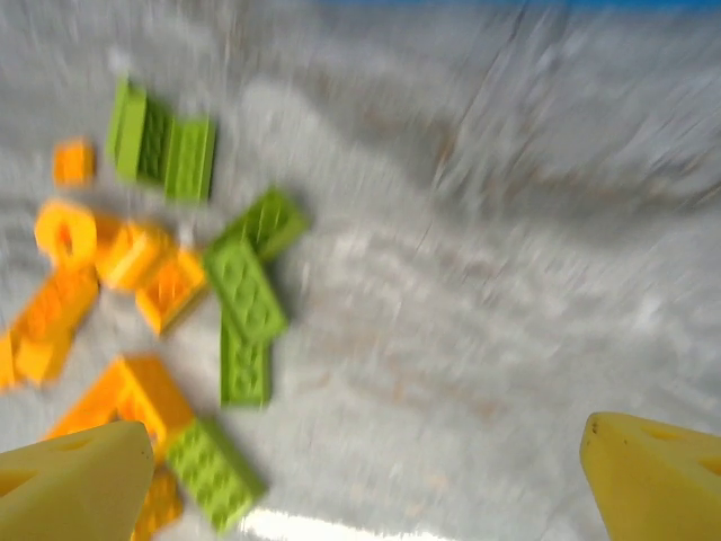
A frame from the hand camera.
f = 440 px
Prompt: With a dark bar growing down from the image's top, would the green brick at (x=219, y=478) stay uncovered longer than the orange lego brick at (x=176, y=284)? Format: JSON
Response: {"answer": "yes"}

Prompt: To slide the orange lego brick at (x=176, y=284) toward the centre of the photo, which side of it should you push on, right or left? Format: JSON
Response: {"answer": "left"}

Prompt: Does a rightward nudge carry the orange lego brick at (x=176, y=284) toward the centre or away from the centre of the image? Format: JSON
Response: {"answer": "toward the centre"}

